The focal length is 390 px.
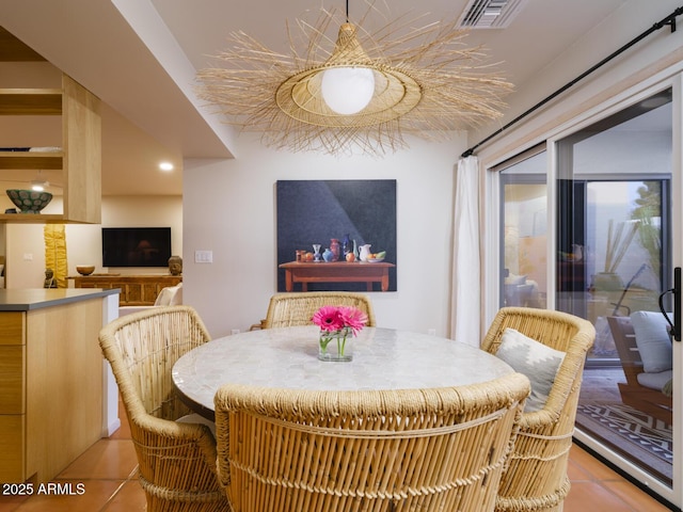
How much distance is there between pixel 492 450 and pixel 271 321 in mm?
1790

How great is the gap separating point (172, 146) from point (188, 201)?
530mm

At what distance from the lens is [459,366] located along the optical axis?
4.18ft

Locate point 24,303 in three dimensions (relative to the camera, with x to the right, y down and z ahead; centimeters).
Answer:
(-142, 21, 174)

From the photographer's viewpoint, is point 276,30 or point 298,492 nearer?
point 298,492

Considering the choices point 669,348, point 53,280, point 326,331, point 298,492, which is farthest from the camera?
point 53,280

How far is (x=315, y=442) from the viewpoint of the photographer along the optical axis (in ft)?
1.82

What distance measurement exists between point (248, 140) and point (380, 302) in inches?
78.6

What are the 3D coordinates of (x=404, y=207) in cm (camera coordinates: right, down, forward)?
(61, -47, 375)

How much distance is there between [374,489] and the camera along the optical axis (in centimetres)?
57

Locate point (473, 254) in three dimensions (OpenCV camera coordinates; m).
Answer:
(1.20, -0.01, 3.55)

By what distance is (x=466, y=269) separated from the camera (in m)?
3.54

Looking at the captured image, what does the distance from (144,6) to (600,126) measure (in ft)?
7.94

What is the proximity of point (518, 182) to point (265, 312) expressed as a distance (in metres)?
2.50

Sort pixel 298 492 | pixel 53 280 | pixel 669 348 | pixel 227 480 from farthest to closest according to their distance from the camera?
pixel 53 280 → pixel 669 348 → pixel 227 480 → pixel 298 492

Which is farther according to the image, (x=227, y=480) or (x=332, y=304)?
(x=332, y=304)

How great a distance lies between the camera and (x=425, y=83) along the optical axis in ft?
4.27

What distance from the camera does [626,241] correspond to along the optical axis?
2.01m

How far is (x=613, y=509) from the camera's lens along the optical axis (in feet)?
5.54

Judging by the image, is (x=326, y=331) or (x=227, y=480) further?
(x=326, y=331)

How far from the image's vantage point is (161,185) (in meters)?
6.41

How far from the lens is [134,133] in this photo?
12.6 feet

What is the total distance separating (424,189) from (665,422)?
8.24 feet
